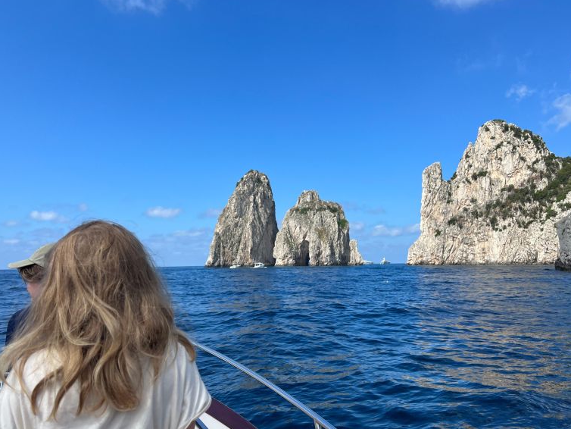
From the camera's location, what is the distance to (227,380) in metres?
7.49

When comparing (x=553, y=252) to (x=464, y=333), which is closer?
(x=464, y=333)

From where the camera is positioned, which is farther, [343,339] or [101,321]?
[343,339]

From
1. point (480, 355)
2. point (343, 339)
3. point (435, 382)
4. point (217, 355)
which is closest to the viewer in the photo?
point (217, 355)

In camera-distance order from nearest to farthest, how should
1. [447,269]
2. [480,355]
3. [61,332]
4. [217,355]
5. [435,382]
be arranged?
[61,332], [217,355], [435,382], [480,355], [447,269]

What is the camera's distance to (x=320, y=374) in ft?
25.4

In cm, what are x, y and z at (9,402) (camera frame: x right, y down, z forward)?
(-84, 57, 112)

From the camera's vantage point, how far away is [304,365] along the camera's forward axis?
8314 mm

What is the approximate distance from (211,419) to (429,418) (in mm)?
4008

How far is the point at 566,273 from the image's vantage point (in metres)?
43.0

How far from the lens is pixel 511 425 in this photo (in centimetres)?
563

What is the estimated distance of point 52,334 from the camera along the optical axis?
3.88 feet

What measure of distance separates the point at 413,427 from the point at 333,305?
14.1 meters

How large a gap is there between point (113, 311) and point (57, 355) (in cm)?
20

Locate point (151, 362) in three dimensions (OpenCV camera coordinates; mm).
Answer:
(-444, 490, 1230)

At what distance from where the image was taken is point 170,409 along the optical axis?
126 cm

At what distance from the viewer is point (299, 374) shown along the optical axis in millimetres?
7759

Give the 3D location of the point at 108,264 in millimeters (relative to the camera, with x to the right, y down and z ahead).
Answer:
(-615, 174, 1299)

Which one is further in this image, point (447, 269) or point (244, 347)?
point (447, 269)

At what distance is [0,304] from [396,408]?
2171cm

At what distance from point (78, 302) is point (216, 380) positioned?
696 centimetres

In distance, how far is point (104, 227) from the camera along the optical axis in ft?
4.58

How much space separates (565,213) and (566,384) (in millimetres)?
86293
